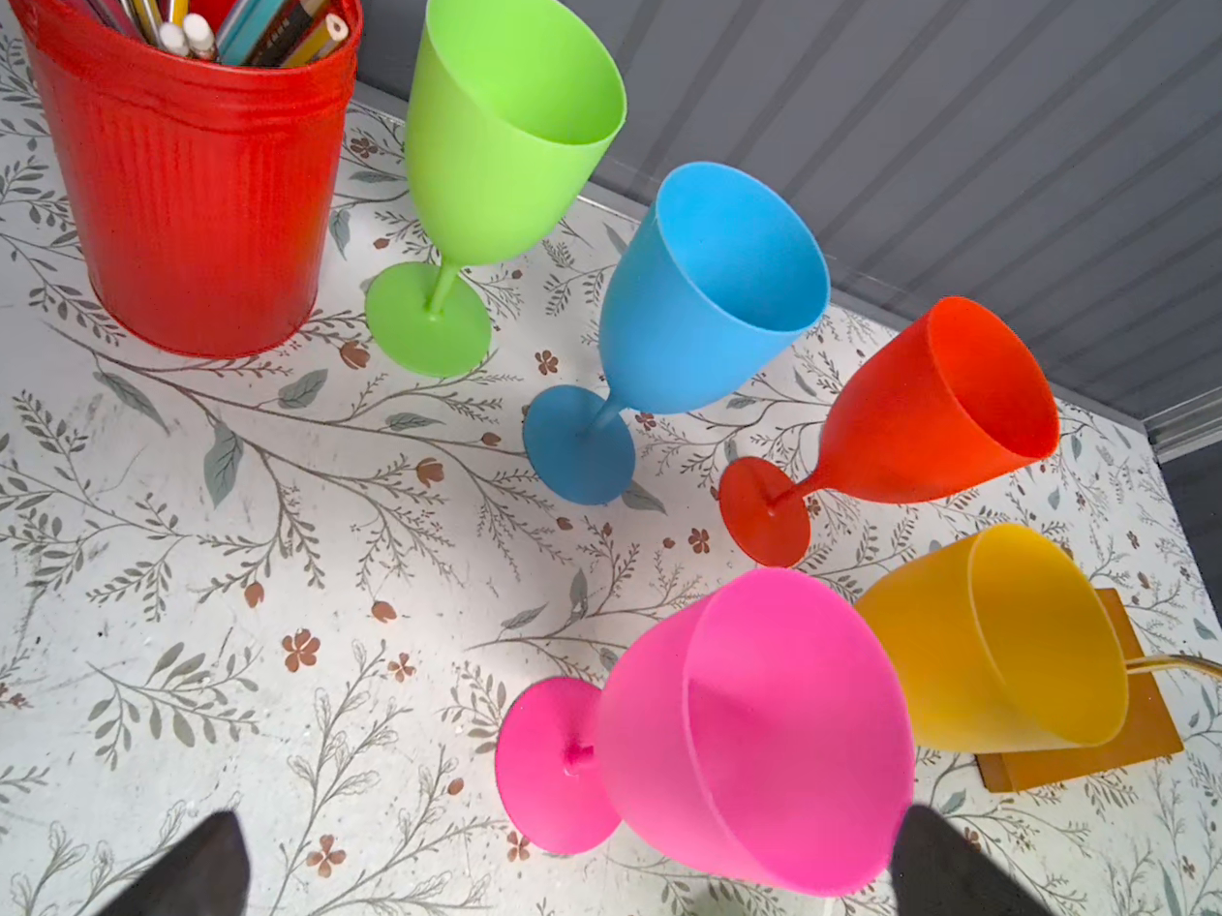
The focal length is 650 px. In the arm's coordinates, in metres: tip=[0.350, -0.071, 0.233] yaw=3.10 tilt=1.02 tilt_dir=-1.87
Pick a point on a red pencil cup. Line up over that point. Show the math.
Red pencil cup: at (196, 148)
Going straight down, the gripper lands at: (355, 855)
Offset right in the image ~ -0.100 m
Offset up in the image ~ 0.199 m
Image right, in the arm's axes = (cos(yaw), sin(yaw)) = (cos(3.10), sin(3.10)) = (-0.999, 0.042)
Image up, in the arm's axes = (-sin(yaw), cos(yaw)) = (-0.042, -0.999)
Move = offset right * image right + offset up * image up = -0.100 * (-0.999, 0.042) + 0.199 * (-0.042, -0.999) = (0.092, -0.203) m
Target = tip + move = (0.350, -0.071) + (0.092, -0.203) = (0.442, -0.274) m
Length of the move = sqrt(0.092**2 + (-0.203)**2) = 0.223 m
Already lined up (within 0.02 m)? 0.223 >= 0.02, so no
